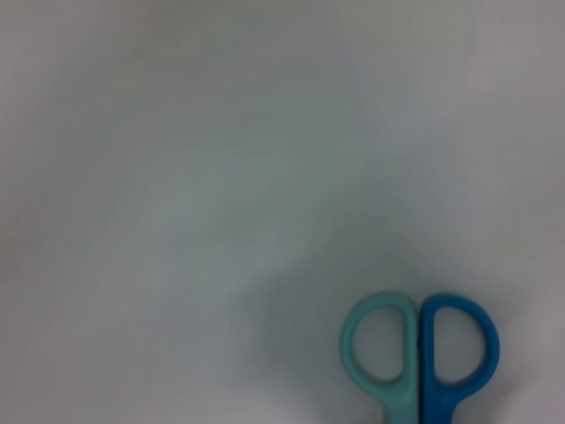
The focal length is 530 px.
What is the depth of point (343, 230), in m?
0.19
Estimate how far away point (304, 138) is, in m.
0.19
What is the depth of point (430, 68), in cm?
18.8
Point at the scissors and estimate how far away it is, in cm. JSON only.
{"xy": [399, 395], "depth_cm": 18.0}
